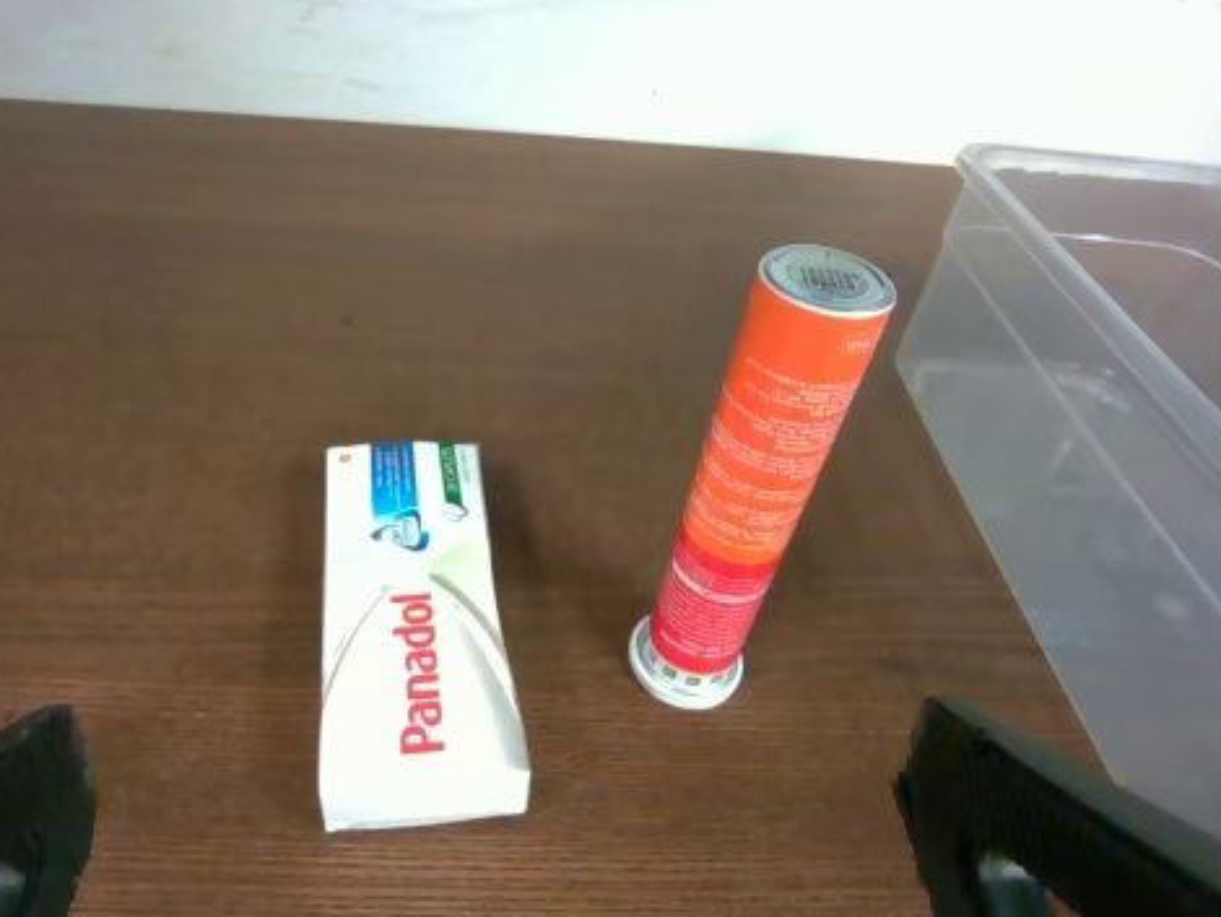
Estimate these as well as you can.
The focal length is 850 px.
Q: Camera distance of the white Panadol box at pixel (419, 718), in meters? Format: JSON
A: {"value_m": 0.210}
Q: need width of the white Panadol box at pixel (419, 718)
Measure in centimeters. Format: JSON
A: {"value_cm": 4.7}
